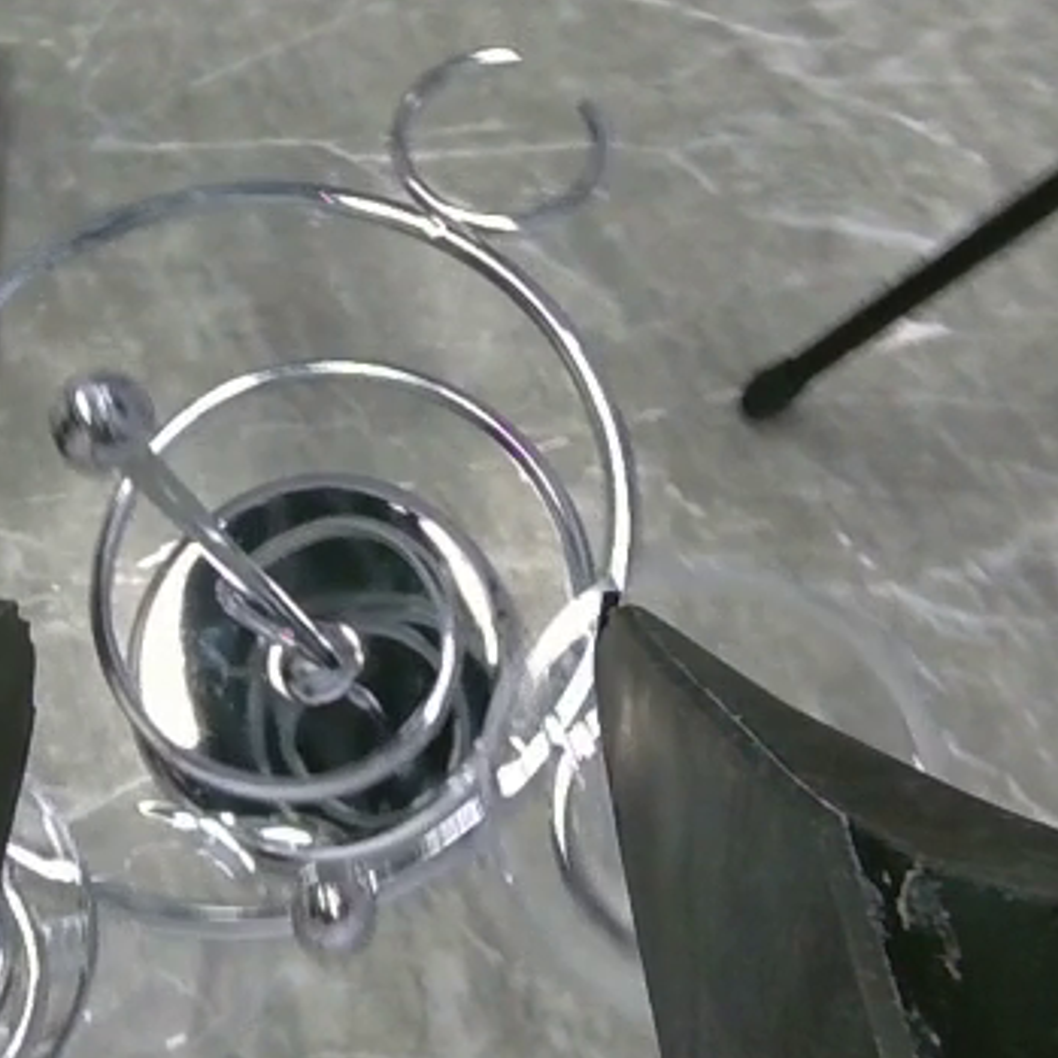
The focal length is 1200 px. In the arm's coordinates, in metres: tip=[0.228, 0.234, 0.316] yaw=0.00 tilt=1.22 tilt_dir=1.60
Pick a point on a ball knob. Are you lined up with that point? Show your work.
Ball knob: pixel (98, 419)
Spot straight below the gripper: (423, 821)
Error right in the picture ≈ -0.027 m
Error up in the picture ≈ 0.027 m
Picture right, in the arm's axes = (cos(yaw), sin(yaw)) = (cos(0.00), sin(0.00)) = (1.000, 0.000)
Picture up, in the arm's axes = (-sin(yaw), cos(yaw)) = (0.000, 1.000)
Move = error right · picture right + error up · picture up = -0.027 · (1.000, 0.000) + 0.027 · (0.000, 1.000) = (-0.027, 0.027) m
New position = tip + move = (0.228, 0.234) + (-0.027, 0.027) = (0.201, 0.261) m
Distance to move = √((-0.027)² + 0.027²) = 0.038 m
Lined up (within 0.02 m)? 0.038 ≥ 0.02, so no
